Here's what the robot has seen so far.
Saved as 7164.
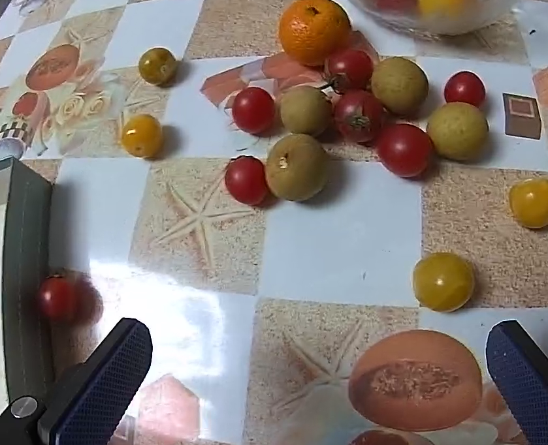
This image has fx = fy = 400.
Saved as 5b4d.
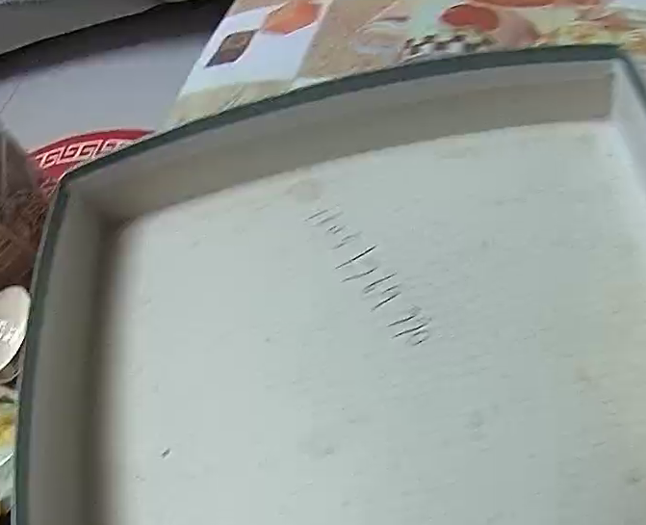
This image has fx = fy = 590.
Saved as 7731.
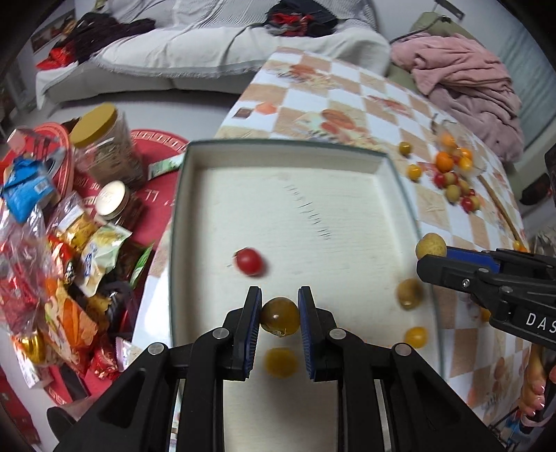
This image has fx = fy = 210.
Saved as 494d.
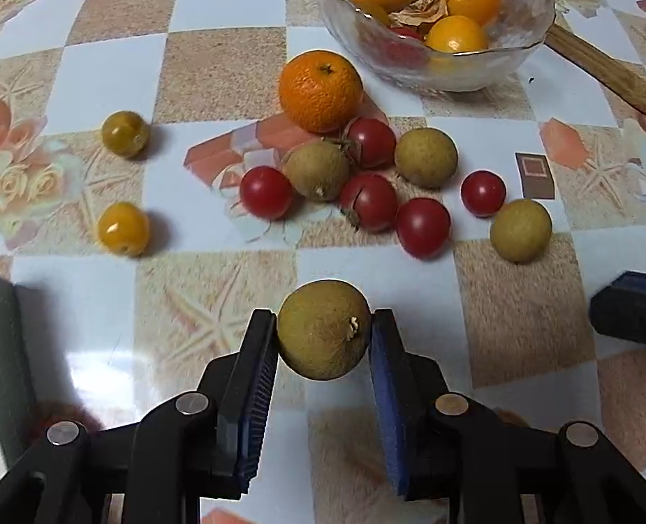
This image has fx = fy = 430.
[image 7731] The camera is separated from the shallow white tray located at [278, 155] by 198 mm.
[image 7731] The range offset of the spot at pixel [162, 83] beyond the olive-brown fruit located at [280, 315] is 693 mm.
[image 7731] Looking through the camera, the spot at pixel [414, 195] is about 237 mm away.
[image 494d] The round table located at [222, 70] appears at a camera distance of 198 mm.
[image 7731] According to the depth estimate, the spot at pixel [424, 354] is 150 mm from the camera.
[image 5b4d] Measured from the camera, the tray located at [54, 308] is 193 mm away.
